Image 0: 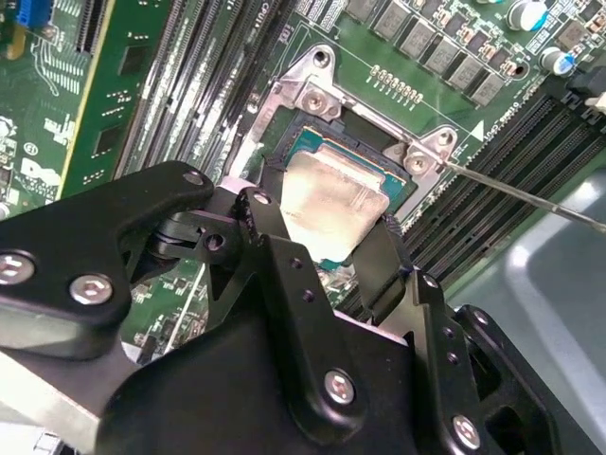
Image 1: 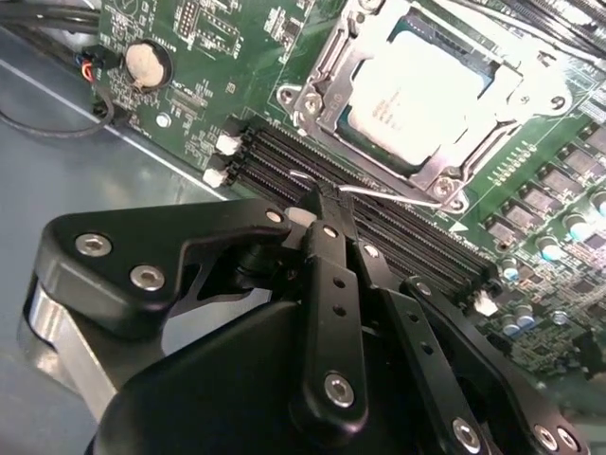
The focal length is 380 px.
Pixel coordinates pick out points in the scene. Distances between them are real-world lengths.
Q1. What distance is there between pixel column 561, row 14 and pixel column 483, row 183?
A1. Around 6.7 cm

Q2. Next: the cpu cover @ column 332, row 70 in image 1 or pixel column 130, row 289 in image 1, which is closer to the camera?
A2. Pixel column 130, row 289 in image 1

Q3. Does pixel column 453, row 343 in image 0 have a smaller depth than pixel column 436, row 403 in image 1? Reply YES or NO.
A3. NO

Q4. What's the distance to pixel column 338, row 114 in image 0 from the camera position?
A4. Around 13.7 cm

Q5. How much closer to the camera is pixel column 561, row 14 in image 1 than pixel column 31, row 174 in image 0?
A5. 2.8 cm

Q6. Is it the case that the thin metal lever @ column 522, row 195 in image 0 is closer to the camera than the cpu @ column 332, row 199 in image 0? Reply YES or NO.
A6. YES

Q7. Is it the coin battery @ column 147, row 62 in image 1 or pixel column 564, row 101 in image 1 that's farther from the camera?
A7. The coin battery @ column 147, row 62 in image 1

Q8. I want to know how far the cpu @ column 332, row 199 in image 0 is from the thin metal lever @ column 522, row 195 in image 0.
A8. Around 6.3 cm

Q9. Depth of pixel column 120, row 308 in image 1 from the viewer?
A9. Around 6.4 cm

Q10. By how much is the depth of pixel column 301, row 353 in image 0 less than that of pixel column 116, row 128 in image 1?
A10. 13.6 cm

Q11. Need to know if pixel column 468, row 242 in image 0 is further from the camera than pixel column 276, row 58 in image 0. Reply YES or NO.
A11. YES

